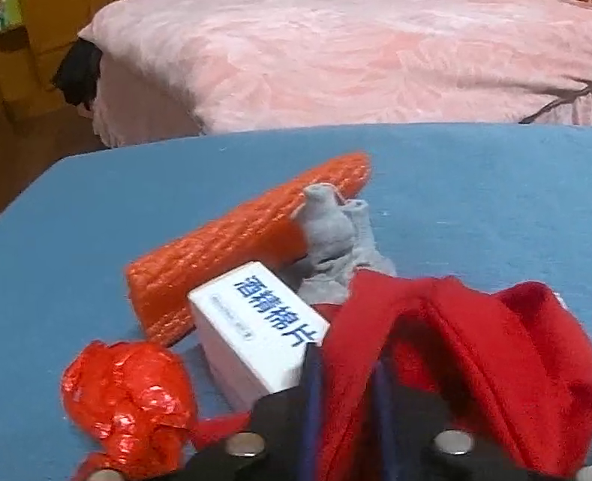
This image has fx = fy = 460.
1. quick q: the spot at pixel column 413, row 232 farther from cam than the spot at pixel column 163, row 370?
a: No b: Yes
b: Yes
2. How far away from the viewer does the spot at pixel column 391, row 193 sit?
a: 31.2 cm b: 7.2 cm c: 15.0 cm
a: 31.2 cm
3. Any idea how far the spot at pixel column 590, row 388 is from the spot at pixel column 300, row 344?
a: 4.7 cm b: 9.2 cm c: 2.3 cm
b: 9.2 cm
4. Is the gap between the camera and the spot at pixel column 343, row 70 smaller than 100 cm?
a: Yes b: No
a: Yes
